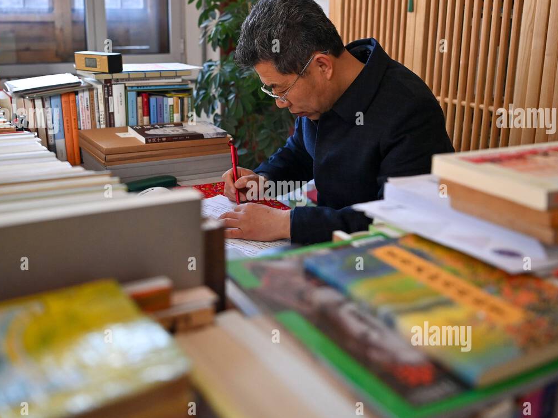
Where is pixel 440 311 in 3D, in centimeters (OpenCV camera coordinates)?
(19, 12, 72)

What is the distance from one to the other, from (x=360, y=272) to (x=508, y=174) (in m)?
0.26

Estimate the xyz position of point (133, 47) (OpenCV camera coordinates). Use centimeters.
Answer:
(-109, -121, 464)

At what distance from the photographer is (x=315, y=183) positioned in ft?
6.92

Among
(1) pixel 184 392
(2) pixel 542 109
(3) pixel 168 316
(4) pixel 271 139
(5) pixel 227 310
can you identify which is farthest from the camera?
(4) pixel 271 139

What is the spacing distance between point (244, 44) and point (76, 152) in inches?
35.6

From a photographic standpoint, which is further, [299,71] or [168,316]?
[299,71]

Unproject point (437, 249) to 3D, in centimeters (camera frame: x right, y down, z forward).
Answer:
(24, 6, 92)

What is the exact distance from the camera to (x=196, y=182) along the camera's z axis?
226 cm

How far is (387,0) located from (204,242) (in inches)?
101

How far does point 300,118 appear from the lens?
7.50 ft

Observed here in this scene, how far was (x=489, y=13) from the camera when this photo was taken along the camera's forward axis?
2.53 meters

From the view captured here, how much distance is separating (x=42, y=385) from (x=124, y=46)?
4399 mm

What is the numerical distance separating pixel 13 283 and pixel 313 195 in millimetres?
1793

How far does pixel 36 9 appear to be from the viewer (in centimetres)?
422

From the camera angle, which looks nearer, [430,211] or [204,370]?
[204,370]

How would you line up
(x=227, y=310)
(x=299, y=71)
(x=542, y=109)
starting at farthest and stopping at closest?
1. (x=542, y=109)
2. (x=299, y=71)
3. (x=227, y=310)

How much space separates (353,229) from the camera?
1729 millimetres

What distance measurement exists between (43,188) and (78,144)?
1.58 meters

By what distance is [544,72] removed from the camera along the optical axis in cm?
230

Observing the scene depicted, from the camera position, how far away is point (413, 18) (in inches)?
115

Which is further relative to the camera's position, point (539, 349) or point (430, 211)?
point (430, 211)

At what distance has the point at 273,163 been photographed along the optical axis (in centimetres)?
231
